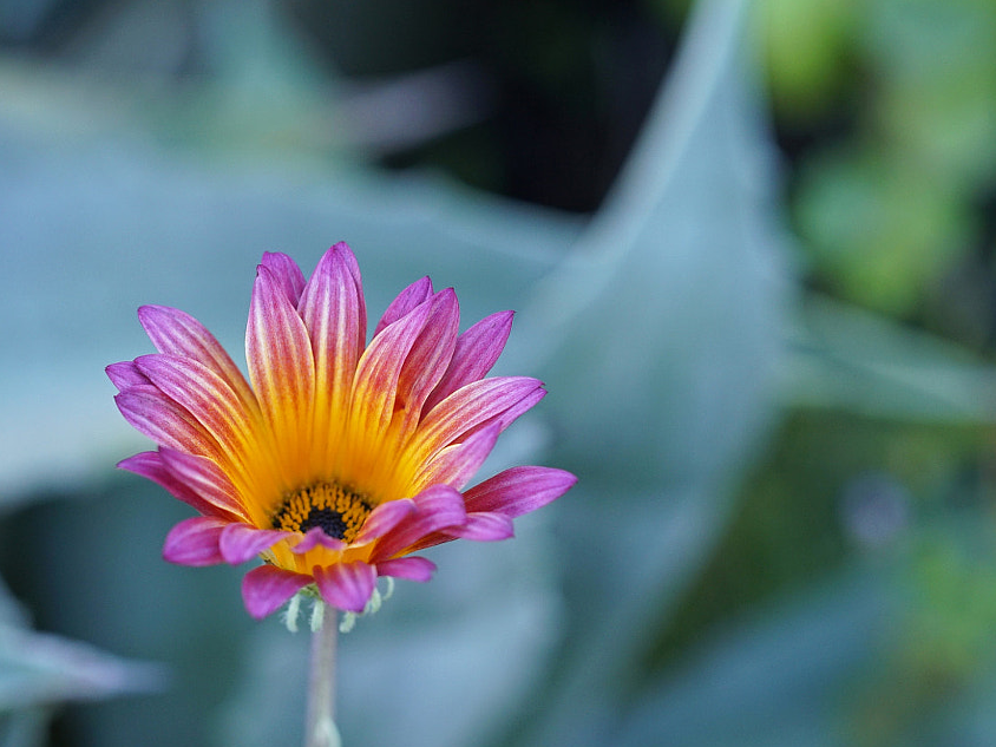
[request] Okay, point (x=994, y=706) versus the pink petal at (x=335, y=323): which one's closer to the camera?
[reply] pink petal at (x=335, y=323)
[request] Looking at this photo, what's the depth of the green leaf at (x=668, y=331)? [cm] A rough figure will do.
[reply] 51
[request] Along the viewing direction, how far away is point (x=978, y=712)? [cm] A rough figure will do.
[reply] 58
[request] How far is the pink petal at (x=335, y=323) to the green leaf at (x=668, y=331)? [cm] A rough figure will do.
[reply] 26
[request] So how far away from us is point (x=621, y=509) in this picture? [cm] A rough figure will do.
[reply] 53
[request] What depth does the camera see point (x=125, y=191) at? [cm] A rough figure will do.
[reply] 57
